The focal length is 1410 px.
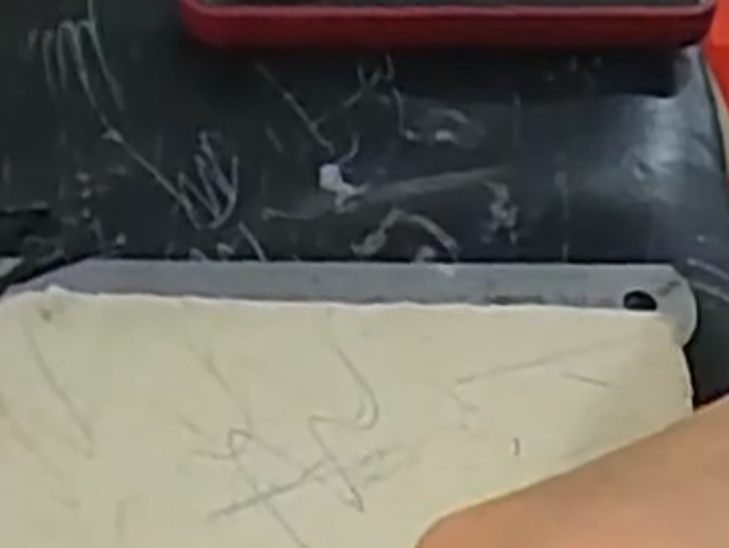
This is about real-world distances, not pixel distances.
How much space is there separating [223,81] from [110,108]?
0.036 m

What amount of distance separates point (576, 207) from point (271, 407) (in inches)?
4.79

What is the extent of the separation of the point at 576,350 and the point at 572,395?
0.014 m

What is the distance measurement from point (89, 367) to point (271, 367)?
0.125ft

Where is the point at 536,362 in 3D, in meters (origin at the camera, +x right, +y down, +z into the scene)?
(0.038, 0.019, 0.306)

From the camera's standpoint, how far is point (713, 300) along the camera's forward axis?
360mm

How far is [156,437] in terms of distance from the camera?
28.5 cm

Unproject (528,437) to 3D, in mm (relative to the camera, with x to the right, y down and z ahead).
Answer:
(34, 34, 290)

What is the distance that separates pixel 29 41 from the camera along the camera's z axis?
43.6cm

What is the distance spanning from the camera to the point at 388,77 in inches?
16.68

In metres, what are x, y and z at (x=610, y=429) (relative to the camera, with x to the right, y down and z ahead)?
(0.052, 0.033, 0.291)

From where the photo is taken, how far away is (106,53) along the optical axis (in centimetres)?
43.1

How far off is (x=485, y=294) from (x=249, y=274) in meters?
0.060

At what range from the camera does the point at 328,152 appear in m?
0.398

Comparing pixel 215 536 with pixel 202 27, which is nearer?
pixel 215 536

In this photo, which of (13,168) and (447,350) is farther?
(13,168)

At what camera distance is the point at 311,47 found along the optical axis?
42.8 centimetres

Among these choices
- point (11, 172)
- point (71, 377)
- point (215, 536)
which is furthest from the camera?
point (11, 172)

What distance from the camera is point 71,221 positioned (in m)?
0.372

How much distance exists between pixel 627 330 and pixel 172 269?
0.117 m

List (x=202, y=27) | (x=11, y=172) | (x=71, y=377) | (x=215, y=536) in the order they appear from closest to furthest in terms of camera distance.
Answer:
(x=215, y=536)
(x=71, y=377)
(x=11, y=172)
(x=202, y=27)

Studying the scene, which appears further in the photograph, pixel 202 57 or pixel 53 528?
pixel 202 57

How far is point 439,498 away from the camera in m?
0.278
